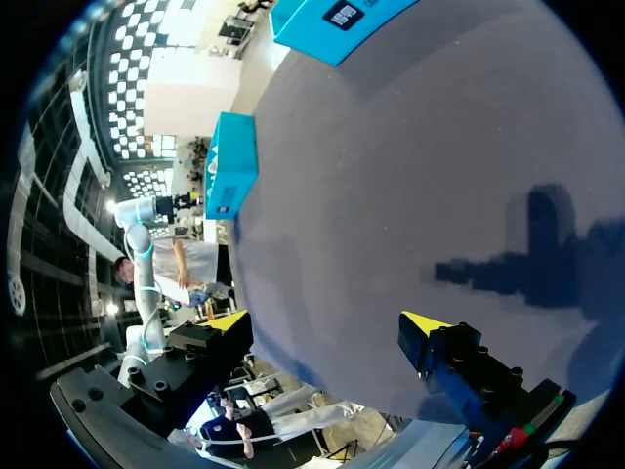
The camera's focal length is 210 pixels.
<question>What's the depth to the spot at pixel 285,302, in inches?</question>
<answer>20.0 inches</answer>
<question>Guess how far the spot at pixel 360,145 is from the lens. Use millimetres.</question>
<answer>283 millimetres</answer>
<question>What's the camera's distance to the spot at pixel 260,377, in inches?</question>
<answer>138.4 inches</answer>
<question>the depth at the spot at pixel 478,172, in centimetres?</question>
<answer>16.1 centimetres</answer>
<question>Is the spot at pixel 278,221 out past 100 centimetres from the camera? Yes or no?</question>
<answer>no</answer>
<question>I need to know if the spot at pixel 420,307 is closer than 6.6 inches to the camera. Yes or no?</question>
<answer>no</answer>
